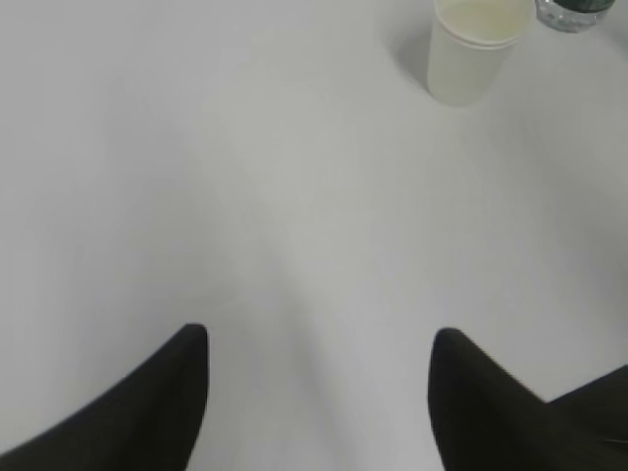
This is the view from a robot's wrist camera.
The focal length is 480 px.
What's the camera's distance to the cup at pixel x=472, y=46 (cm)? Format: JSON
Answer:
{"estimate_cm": 34.1}
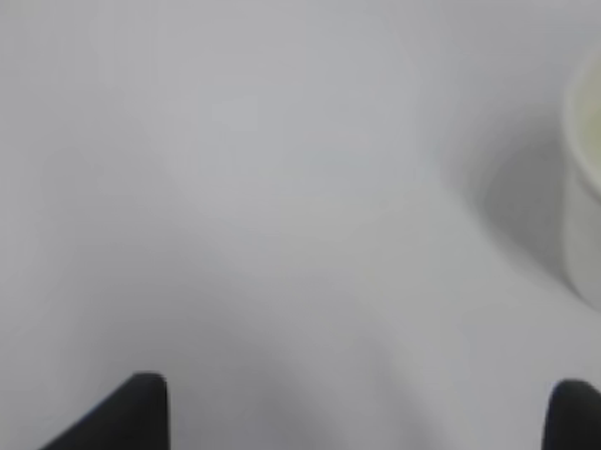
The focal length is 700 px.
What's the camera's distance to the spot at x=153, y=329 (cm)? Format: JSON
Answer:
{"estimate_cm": 29.3}
